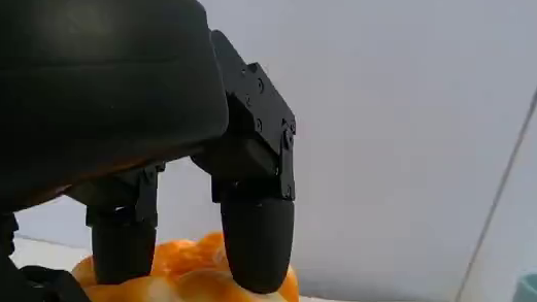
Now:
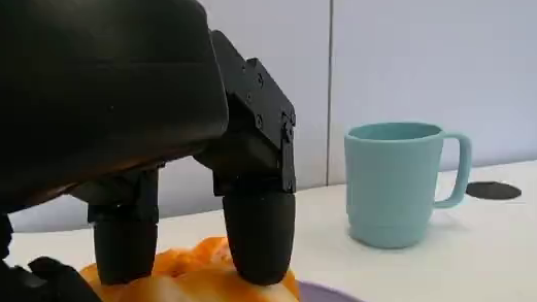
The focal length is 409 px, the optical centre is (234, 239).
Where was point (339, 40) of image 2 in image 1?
[517, 173]
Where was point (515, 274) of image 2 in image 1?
out of view
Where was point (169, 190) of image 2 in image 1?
[296, 267]
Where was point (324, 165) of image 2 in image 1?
[458, 285]
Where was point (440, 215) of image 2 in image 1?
out of view
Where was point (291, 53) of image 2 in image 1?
[462, 173]
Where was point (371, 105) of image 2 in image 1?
[528, 242]
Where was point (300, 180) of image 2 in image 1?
[428, 294]
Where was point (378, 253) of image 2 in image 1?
out of view
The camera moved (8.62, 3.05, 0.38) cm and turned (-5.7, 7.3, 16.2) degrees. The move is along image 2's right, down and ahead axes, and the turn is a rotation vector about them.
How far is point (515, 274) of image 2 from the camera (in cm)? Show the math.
Match in image 1: out of view, so can't triangulate
Depth ≈ 29.7 cm
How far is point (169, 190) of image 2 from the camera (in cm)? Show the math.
Match in image 1: (296, 267)
Lens distortion: small
Corrected for the turn = (296, 267) rotated by (5.7, -7.3, -16.2) degrees = (244, 216)
Parallax in x = 244 - 169 = 75 px
Pixels from centre = 244 - 234 = 10 px
Depth = (focal length · move right - pixels from centre · move ahead) / parallax = (409 · 8.62 - 10 · 0.38) / 75 = (3525.58 - 3.8) / 75 = 3521.78 / 75 = 47.0 cm
